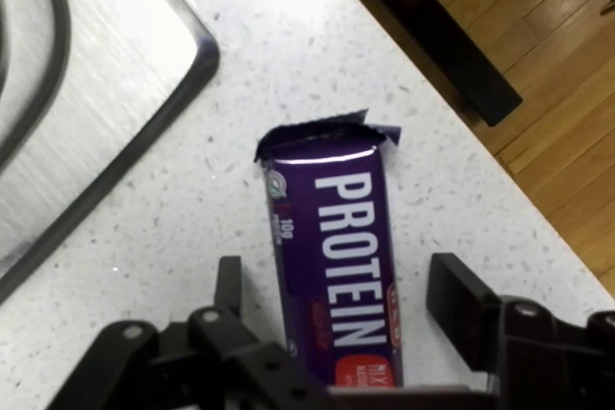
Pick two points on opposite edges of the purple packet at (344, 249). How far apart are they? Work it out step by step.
Real size ≈ 3.6 cm
Edge pixels: (275, 250), (391, 249)
Size in the image = √((391 - 275)² + (250 - 249)²) = 116 px
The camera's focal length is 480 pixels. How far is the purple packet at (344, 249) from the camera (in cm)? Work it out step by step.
Depth = focal length · real size / size in the image = 480 · 3.6 / 116 = 14.9 cm
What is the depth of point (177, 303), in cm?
17.9
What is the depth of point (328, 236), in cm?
14.9
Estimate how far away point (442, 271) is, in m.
0.154
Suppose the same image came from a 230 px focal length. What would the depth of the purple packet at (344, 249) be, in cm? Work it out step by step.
Depth = focal length · real size / size in the image = 230 · 3.6 / 116 = 7.1 cm
